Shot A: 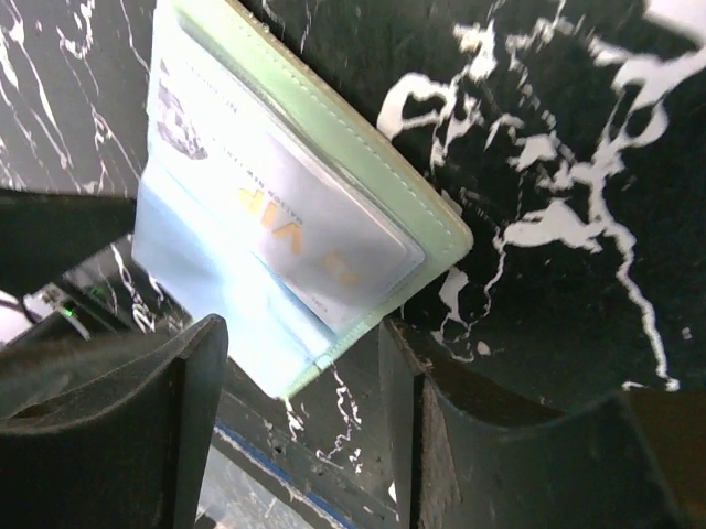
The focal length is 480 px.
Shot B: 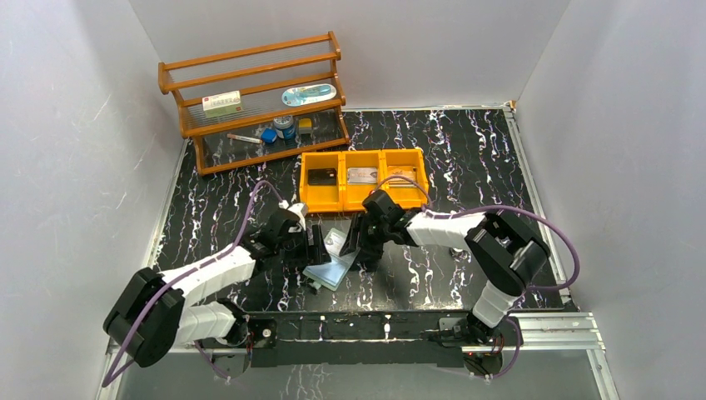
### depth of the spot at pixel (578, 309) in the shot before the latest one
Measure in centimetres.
10.8cm.

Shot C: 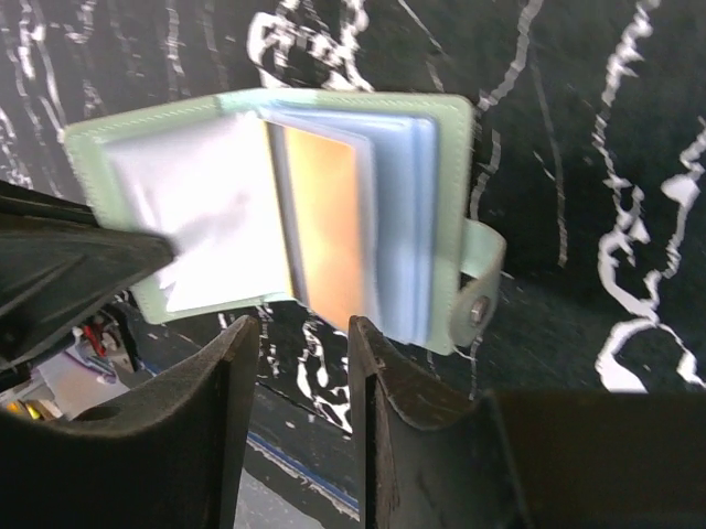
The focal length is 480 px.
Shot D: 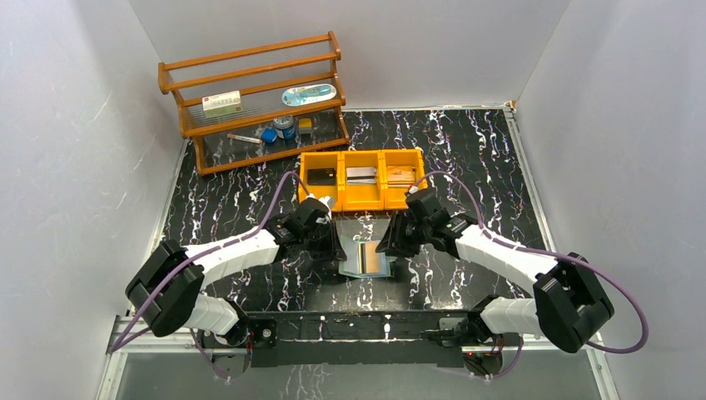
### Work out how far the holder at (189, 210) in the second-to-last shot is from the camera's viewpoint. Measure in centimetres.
That's 19.9cm.

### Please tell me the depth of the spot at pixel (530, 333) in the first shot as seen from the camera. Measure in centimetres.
Close to 12.0cm.

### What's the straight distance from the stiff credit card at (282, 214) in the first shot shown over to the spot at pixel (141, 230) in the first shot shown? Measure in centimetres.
Looks like 9.4cm.

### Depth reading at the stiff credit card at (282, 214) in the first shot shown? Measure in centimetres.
Maybe 13.8cm.

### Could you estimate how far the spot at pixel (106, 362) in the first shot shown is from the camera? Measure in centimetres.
About 15.3cm.

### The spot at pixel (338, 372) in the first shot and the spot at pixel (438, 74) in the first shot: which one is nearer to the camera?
The spot at pixel (438, 74) in the first shot is closer to the camera.

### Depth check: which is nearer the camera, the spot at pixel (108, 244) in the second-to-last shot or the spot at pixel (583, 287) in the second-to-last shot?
I'd say the spot at pixel (583, 287) in the second-to-last shot.

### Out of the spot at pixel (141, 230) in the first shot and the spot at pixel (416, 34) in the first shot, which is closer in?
That would be the spot at pixel (416, 34) in the first shot.

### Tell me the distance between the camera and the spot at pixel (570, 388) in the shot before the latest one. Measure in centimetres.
Roughly 17.8cm from the viewpoint.

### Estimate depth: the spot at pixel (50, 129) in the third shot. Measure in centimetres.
32.3cm or so.

